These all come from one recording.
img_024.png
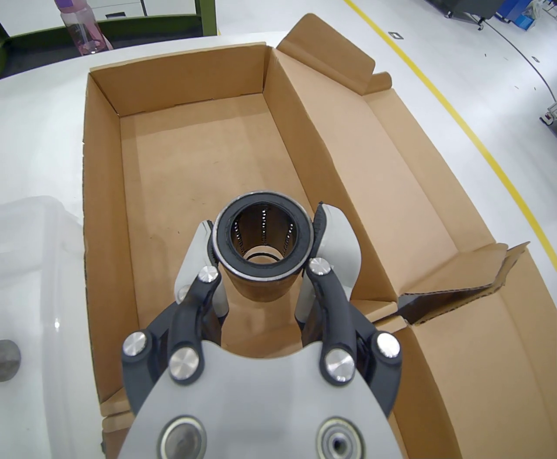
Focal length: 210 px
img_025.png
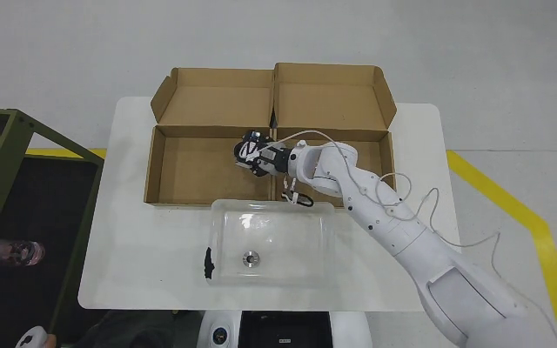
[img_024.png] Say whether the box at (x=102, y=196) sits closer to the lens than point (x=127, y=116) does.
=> yes
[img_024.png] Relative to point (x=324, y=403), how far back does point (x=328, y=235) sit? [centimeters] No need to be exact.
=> 5 cm
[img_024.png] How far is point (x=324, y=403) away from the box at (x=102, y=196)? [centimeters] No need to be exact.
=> 23 cm
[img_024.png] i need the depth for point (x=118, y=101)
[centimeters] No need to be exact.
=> 25 cm
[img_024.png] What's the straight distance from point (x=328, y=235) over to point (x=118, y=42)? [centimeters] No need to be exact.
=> 93 cm
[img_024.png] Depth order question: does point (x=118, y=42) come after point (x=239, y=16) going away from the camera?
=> no
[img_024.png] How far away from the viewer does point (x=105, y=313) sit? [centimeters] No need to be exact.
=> 15 cm
